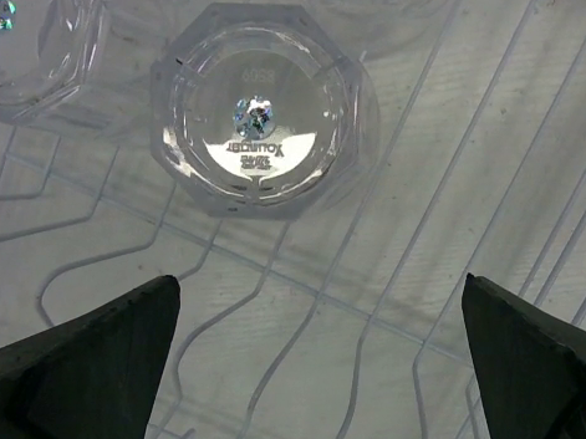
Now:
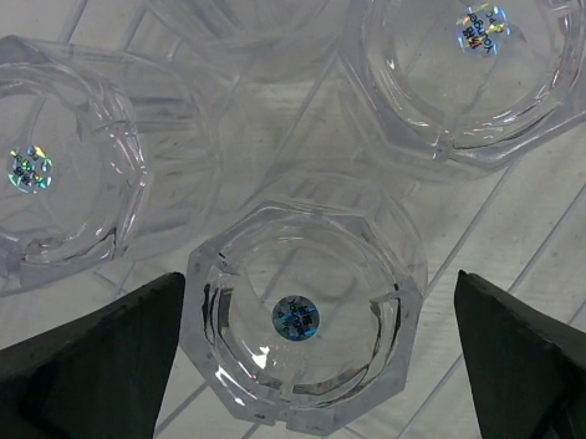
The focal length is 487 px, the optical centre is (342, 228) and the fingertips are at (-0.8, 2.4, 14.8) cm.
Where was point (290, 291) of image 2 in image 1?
[246, 92]
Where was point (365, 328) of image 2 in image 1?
[319, 122]
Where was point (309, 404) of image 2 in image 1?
[276, 200]
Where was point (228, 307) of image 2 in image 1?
[192, 114]
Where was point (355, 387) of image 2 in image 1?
[315, 174]
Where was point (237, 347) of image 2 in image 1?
[205, 152]
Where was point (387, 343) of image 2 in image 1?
[341, 129]
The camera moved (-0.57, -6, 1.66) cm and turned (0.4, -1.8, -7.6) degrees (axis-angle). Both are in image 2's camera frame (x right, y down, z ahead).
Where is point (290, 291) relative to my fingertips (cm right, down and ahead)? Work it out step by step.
Same point in image 1: (246, 92)
Lens distortion: small
With the camera's turn undone = (246, 92) rotated by (-0.4, 1.8, 7.6) degrees = (280, 86)
Disparity in y = 86 - 291 = -205 px
Pixels from centre = 86 - 228 = -142 px
Depth = (focal length · move down - pixels from centre · move ahead) / disparity = (487 · (-6) - (-142) · 1.66) / (-205) = (-2922 - (-235.72)) / (-205) = -2686.28 / (-205) = 13.1 cm
Right of the camera = (x - centre x) · depth / focal length = (290 - 342) · 13.1 / 487 = -1.4 cm
Down from the camera = (y - centre y) · depth / focal length = (291 - 228) · 13.1 / 487 = 1.7 cm
Offset = (right, down, depth) - fingertips = (-1.4, 1.7, 13.1) - (-0.8, 2.4, 14.8) = (-0.6, -0.7, -1.7) cm
Between the fingers? maybe
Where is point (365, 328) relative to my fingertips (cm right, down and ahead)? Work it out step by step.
Same point in image 1: (319, 122)
Lens distortion: small
With the camera's turn undone = (319, 122) rotated by (-0.4, 1.8, 7.6) degrees = (348, 125)
Disparity in y = 125 - 328 = -203 px
Pixels from centre = 125 - 228 = -103 px
Depth = (focal length · move down - pixels from centre · move ahead) / disparity = (487 · (-6) - (-103) · 1.66) / (-203) = (-2922 - (-170.98)) / (-203) = -2751.02 / (-203) = 13.6 cm
Right of the camera = (x - centre x) · depth / focal length = (365 - 342) · 13.6 / 487 = 0.6 cm
Down from the camera = (y - centre y) · depth / focal length = (328 - 228) · 13.6 / 487 = 2.8 cm
Offset = (right, down, depth) - fingertips = (0.6, 2.8, 13.6) - (-0.8, 2.4, 14.8) = (1.4, 0.4, -1.2) cm
Between the fingers? yes
